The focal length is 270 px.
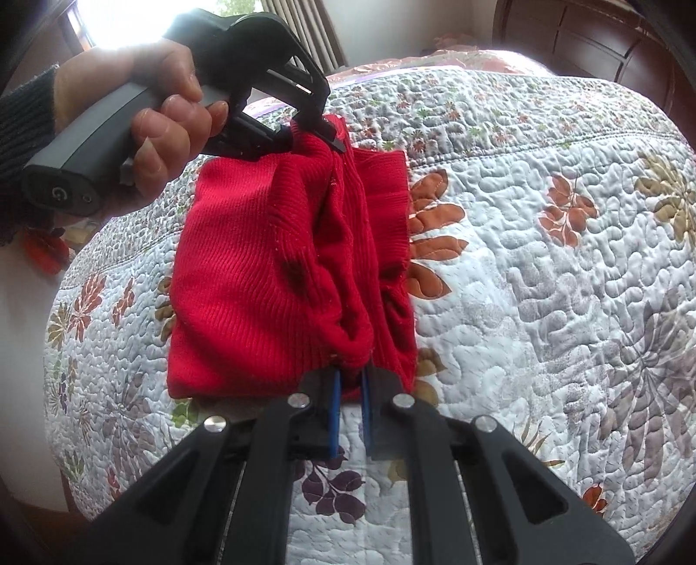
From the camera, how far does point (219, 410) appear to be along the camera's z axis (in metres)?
0.20

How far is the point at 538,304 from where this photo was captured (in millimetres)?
162

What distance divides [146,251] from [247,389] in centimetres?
31.8

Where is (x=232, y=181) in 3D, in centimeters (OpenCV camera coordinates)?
(-13.1, -11.6, 26.1)

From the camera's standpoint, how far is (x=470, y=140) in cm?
23.7

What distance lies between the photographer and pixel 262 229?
22.1cm

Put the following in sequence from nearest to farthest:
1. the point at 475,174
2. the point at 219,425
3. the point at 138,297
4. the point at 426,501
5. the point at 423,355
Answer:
the point at 426,501, the point at 219,425, the point at 423,355, the point at 475,174, the point at 138,297

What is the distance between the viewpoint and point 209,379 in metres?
0.19

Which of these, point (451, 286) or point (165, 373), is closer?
point (451, 286)

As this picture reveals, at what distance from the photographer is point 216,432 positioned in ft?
0.20

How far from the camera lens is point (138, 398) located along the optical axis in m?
0.22

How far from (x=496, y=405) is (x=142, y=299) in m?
0.42

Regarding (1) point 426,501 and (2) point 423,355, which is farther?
(2) point 423,355

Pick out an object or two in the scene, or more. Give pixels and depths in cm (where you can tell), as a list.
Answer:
- floral quilt (544, 270): 17.0 cm
- red knit garment (279, 278)

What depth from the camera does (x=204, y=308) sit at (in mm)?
203

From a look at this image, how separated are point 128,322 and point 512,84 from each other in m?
0.60

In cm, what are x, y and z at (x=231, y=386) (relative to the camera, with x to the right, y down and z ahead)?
(-9.5, 8.1, 18.7)

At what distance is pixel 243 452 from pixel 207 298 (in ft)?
0.57
